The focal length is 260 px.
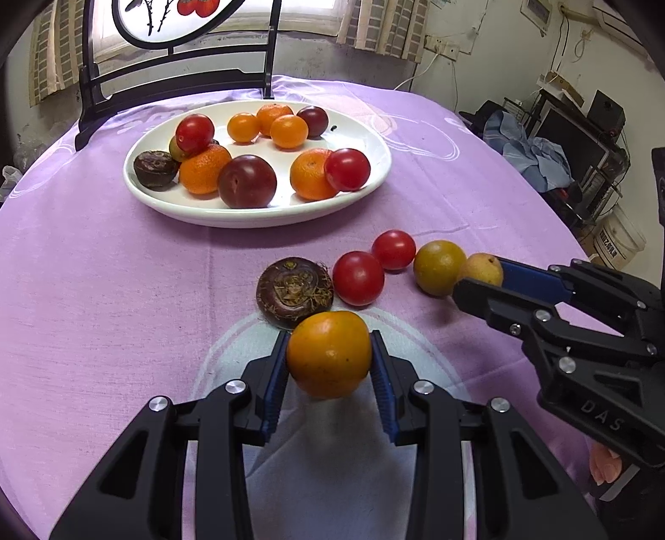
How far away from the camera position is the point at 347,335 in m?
0.099

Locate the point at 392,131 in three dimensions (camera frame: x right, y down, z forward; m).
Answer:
(0.089, -0.204, 0.337)

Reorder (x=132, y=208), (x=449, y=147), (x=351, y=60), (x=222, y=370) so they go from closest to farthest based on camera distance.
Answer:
(x=222, y=370) < (x=132, y=208) < (x=449, y=147) < (x=351, y=60)

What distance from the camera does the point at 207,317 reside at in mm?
133

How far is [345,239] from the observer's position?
0.624 feet

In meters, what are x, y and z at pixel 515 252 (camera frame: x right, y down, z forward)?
(0.191, -0.019, 0.224)

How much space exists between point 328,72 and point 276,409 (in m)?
1.146

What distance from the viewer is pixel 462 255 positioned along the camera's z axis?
0.519 ft

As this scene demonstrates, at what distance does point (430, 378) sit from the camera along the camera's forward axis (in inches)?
5.30

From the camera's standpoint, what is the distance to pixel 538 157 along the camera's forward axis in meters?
0.748

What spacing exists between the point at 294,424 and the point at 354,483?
43 mm

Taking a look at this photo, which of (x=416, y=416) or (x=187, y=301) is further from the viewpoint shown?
(x=187, y=301)

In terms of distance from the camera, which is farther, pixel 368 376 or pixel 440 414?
pixel 368 376

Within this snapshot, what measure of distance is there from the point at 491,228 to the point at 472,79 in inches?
48.83

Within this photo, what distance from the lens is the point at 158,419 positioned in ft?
0.178

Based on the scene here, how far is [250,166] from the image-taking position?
15.4 centimetres

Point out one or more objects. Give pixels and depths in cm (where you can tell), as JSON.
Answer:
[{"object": "dark brown rough fruit", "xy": [295, 292], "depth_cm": 13.0}, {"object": "round orange fruit", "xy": [328, 356], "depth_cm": 9.3}, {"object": "blue cloth", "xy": [540, 161]}, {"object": "yellow-orange fruit", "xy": [439, 268], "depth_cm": 15.3}, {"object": "white plate", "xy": [256, 216], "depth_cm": 14.0}]

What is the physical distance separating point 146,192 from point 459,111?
4.399 feet
